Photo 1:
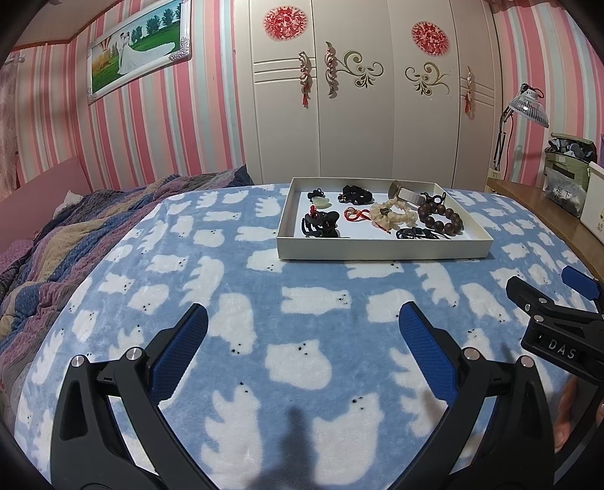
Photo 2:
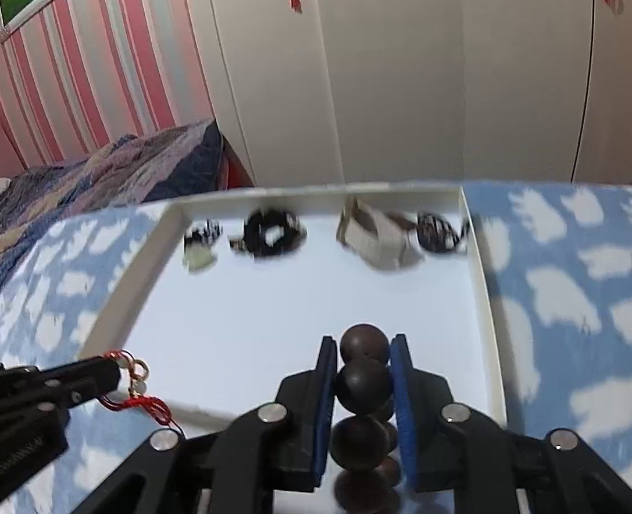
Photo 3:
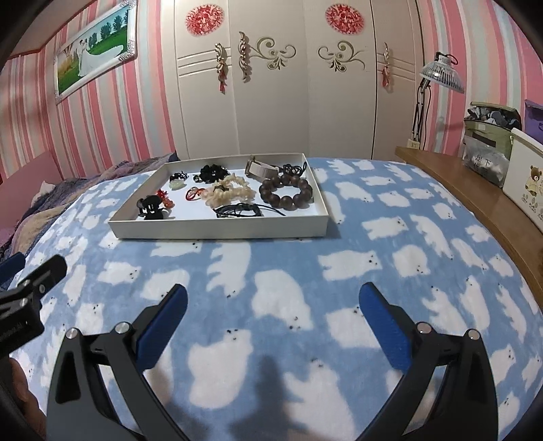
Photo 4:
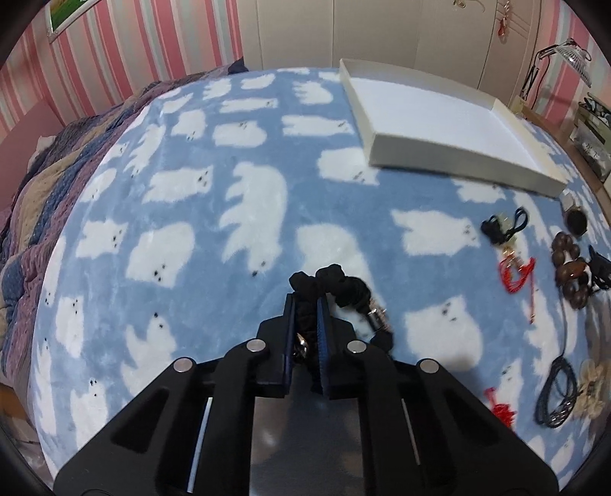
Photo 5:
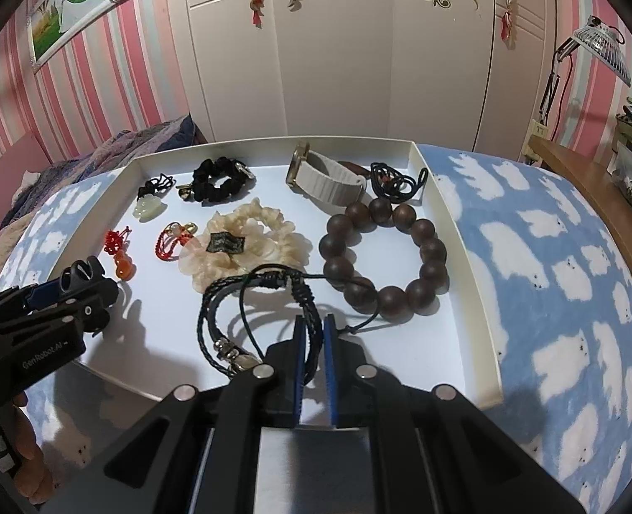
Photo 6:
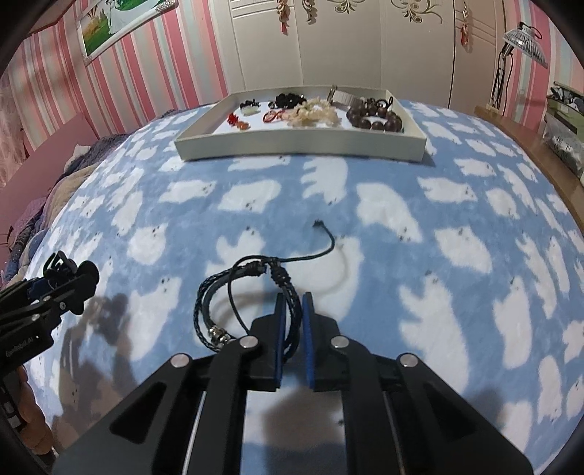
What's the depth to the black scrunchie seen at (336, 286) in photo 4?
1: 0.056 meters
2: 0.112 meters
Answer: 2: 0.112 meters
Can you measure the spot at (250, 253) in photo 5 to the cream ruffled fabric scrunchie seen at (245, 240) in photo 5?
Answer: 0.012 meters
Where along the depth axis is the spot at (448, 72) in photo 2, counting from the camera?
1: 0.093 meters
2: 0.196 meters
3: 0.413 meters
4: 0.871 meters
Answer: 4: 0.871 meters
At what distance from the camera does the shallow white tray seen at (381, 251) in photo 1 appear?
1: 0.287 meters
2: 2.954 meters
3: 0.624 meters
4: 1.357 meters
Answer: 1: 0.287 meters
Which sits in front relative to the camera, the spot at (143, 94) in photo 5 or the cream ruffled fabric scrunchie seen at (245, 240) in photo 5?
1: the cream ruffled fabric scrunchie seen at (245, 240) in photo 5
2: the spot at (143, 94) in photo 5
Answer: 1: the cream ruffled fabric scrunchie seen at (245, 240) in photo 5
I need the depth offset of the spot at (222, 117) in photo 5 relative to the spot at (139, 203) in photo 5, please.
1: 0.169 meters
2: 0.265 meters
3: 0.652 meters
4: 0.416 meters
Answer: 3: 0.652 meters
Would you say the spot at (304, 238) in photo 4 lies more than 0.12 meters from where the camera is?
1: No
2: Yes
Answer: 2: Yes
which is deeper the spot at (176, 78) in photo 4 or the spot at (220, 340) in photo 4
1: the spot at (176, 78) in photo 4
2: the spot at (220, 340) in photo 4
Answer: 1: the spot at (176, 78) in photo 4
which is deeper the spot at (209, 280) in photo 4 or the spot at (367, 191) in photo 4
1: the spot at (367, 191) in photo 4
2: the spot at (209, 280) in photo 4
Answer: 1: the spot at (367, 191) in photo 4
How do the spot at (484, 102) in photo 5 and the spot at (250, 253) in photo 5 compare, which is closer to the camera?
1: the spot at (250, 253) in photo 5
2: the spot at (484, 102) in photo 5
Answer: 1: the spot at (250, 253) in photo 5
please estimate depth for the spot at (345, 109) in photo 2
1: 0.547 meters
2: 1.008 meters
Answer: 2: 1.008 meters
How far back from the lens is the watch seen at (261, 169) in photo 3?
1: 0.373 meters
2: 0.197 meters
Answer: 1: 0.373 meters
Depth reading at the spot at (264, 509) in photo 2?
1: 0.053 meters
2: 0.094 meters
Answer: 1: 0.053 meters
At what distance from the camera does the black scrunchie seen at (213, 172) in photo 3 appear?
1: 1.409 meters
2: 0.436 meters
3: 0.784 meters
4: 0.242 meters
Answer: 2: 0.436 meters
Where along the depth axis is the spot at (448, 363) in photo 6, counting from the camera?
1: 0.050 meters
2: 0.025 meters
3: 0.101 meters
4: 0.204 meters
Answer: 3: 0.101 meters
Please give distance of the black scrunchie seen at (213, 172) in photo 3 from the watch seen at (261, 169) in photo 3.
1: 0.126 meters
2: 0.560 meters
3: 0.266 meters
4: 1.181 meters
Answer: 1: 0.126 meters
